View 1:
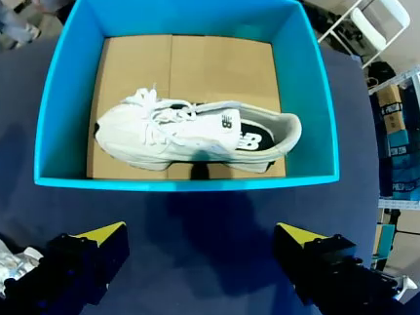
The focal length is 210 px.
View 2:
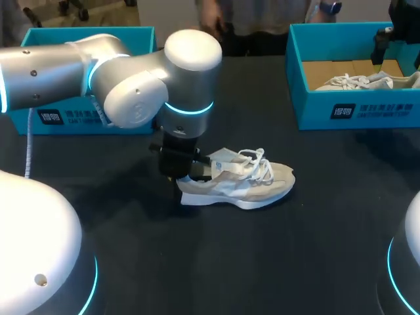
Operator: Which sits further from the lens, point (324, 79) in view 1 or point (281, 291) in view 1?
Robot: Point (281, 291) in view 1
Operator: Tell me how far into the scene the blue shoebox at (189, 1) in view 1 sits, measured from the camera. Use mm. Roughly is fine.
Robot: Approximately 265 mm
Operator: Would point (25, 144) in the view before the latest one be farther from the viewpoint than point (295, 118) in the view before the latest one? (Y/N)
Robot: Y
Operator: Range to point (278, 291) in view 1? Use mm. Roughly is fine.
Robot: Approximately 339 mm
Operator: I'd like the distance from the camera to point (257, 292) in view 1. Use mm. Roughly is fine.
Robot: Approximately 333 mm
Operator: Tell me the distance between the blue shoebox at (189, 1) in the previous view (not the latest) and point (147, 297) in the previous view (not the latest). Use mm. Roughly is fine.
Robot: Approximately 522 mm
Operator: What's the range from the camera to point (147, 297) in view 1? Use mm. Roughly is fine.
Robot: Approximately 302 mm
